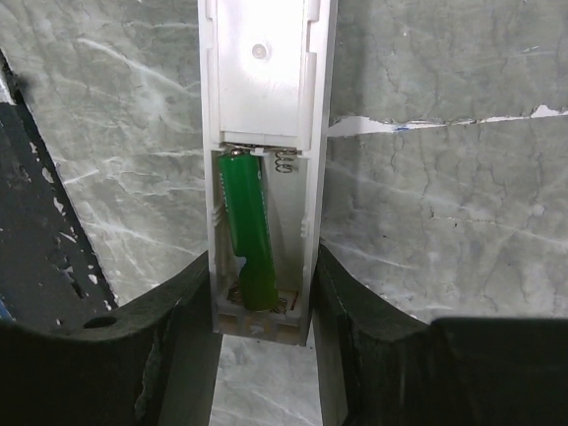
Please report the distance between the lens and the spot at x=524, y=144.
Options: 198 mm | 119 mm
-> 119 mm
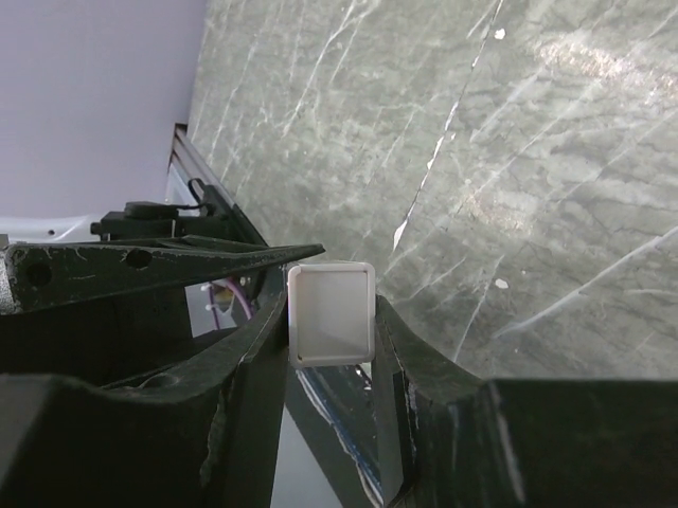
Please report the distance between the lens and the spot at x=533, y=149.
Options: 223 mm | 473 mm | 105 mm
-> 223 mm
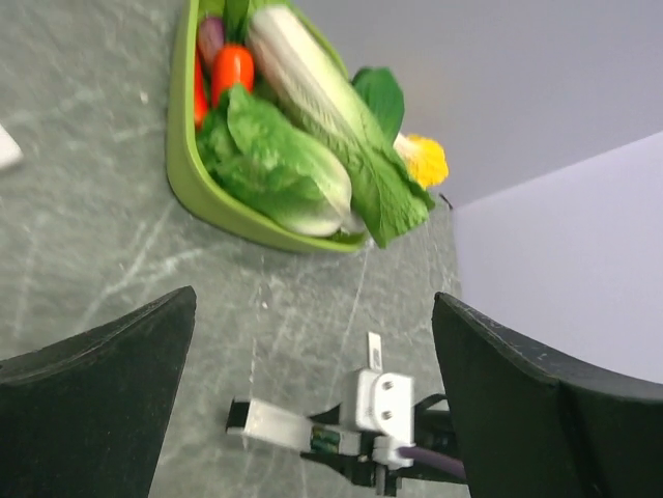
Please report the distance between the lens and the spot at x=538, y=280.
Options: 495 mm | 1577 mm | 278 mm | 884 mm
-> 884 mm
